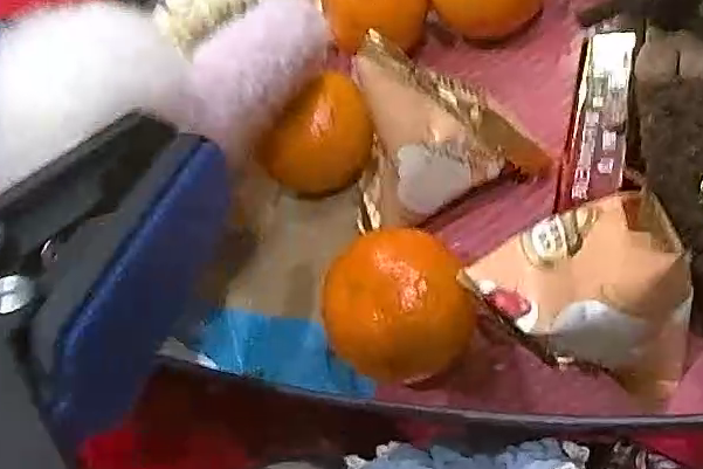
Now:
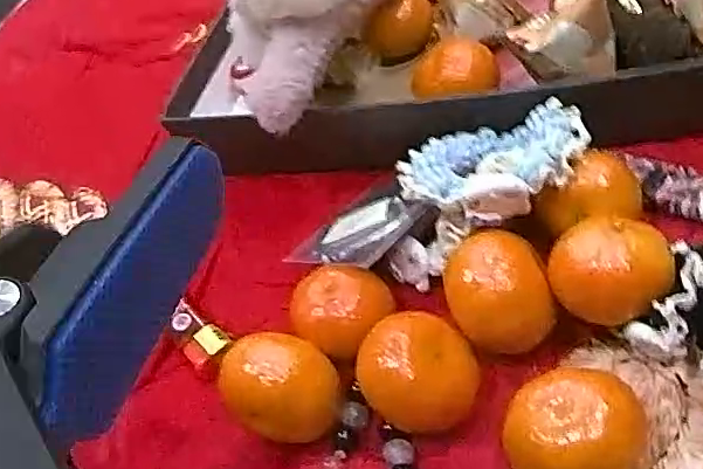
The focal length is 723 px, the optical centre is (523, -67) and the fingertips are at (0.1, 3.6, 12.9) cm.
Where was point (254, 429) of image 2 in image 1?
out of view
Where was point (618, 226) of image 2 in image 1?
out of view
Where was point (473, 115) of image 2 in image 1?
[422, 428]
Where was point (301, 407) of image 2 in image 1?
out of view
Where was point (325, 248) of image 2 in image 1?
out of view
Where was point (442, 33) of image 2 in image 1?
[376, 194]
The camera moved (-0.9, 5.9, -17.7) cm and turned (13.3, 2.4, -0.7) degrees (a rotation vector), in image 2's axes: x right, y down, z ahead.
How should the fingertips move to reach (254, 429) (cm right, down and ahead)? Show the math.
Same point in image 1: out of view, so can't triangulate
Estimated depth ≈ 18.2 cm
Right of the camera ≈ -8.8 cm
Down from the camera ≈ 16.2 cm
From the fingertips = (right, down, depth) - fingertips = (-8.8, 16.2, 18.2) - (0.1, 3.6, 12.9) = (-8.9, 12.6, 5.3) cm
Between the fingers? no
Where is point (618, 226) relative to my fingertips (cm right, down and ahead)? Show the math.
Same point in image 1: out of view, so can't triangulate
Estimated depth ≈ 20.8 cm
Right of the camera ≈ 2.9 cm
Down from the camera ≈ 9.0 cm
From the fingertips = (right, down, depth) - fingertips = (2.9, 9.0, 20.8) - (0.1, 3.6, 12.9) = (2.8, 5.4, 7.9) cm
Between the fingers? no
